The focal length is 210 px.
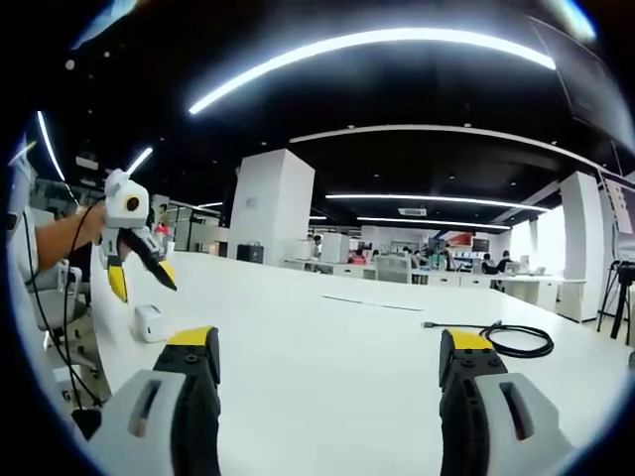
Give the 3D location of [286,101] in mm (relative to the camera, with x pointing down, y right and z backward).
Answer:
(-1892, -567, -2330)

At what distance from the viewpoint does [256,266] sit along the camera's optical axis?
51.16 inches

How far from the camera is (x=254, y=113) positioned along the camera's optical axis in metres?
2.534

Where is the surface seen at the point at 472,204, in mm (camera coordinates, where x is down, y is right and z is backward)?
(-964, 3801, -4493)

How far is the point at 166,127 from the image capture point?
2425 millimetres

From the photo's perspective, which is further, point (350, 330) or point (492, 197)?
point (492, 197)

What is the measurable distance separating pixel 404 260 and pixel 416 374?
198.5cm

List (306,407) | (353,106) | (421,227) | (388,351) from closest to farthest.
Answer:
1. (306,407)
2. (388,351)
3. (353,106)
4. (421,227)

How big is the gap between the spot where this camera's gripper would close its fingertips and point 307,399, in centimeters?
9.1

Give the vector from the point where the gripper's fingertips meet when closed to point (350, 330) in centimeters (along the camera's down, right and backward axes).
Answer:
(10.2, 2.8, -21.7)

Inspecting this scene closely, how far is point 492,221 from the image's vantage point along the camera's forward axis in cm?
466.6

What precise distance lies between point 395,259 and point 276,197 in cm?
207.5

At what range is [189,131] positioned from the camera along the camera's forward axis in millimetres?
2696

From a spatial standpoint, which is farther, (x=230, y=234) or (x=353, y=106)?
(x=230, y=234)

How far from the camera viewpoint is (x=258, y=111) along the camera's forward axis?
8.179 ft

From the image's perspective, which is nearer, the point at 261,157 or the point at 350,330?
the point at 350,330

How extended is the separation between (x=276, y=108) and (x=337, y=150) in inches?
55.30

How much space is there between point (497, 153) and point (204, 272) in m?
4.148

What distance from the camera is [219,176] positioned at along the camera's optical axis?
436.6 centimetres

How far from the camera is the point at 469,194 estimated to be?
4.142 m

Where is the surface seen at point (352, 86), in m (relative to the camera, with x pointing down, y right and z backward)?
(-1.873, 0.296, -2.013)

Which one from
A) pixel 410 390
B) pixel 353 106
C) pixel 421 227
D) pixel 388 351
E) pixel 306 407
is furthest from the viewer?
pixel 421 227

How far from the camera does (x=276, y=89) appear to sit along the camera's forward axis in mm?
2092

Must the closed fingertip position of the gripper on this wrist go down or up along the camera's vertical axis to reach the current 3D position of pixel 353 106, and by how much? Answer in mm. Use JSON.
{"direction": "up", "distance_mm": 1861}

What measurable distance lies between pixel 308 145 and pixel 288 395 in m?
3.754

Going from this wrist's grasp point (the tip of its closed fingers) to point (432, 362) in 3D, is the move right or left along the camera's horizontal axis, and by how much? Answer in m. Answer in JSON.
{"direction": "right", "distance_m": 0.124}

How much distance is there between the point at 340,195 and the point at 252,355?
5.168m
